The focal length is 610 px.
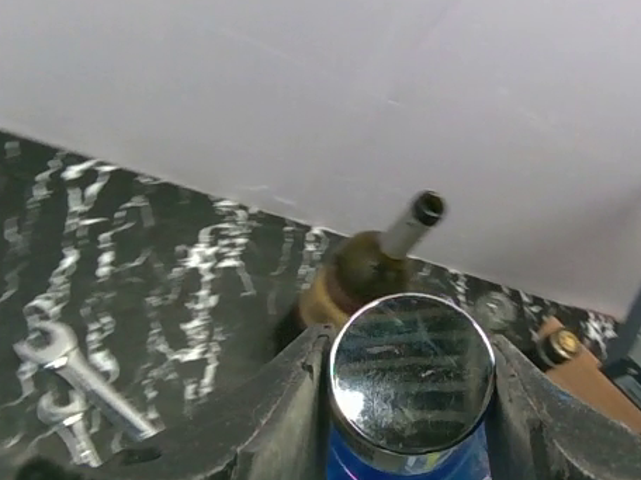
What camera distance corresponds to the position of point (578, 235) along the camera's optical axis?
772 millimetres

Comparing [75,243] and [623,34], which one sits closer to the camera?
[623,34]

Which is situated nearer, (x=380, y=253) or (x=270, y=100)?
(x=380, y=253)

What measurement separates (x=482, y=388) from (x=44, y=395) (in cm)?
56.0

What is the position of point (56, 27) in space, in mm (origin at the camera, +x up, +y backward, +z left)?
(194, -607, 237)

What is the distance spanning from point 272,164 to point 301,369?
62.2cm

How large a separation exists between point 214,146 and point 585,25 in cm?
40.9

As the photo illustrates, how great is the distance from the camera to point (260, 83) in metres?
0.632

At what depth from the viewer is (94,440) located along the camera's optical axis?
58.3cm

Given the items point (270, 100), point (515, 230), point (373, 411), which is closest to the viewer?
point (373, 411)

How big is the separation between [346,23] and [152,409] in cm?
41.1

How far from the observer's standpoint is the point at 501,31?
1.809 ft

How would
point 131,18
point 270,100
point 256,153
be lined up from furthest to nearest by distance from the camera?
point 256,153
point 270,100
point 131,18

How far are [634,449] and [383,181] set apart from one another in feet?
2.190

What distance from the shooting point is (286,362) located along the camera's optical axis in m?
0.118

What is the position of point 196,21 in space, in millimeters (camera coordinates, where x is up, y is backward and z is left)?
(198, -584, 110)

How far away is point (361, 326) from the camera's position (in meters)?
0.129

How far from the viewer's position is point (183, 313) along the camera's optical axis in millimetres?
678

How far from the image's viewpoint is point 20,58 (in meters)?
0.641

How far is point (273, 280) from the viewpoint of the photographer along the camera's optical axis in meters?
0.741

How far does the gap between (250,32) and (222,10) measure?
31 millimetres

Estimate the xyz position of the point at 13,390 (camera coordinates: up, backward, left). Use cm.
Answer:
(-13.6, -58.3, 27.1)
